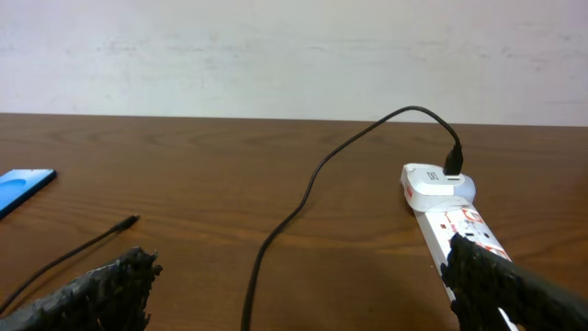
| the point at <439, 96>-the point at <475, 248> closer to camera | the point at <475, 248> |
| camera range to the point at <342, 198> | 39 centimeters |
| viewer distance to the point at <204, 43> | 56 centimeters |
| distance the point at <344, 152> to the point at <439, 96> | 24 centimeters |
| depth at the point at <409, 27> | 52 centimeters |
| viewer distance to the point at <493, 151> | 49 centimeters |
| Distance (the point at <475, 248>, the point at <342, 198>) | 31 centimeters |
